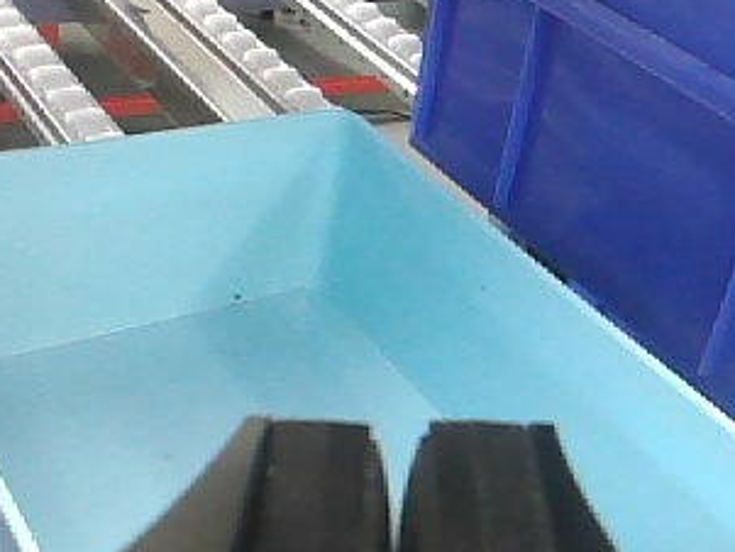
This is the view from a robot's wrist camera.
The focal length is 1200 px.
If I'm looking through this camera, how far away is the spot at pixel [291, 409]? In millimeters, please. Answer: roughly 561 millimeters
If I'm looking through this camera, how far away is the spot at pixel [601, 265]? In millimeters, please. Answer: roughly 729 millimeters
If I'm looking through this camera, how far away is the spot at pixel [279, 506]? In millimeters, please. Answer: roughly 102 millimeters
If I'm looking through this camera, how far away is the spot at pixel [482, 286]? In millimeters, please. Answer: roughly 524 millimeters
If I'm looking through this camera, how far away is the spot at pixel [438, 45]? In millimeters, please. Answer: roughly 811 millimeters
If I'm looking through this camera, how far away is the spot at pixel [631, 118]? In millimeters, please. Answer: roughly 675 millimeters
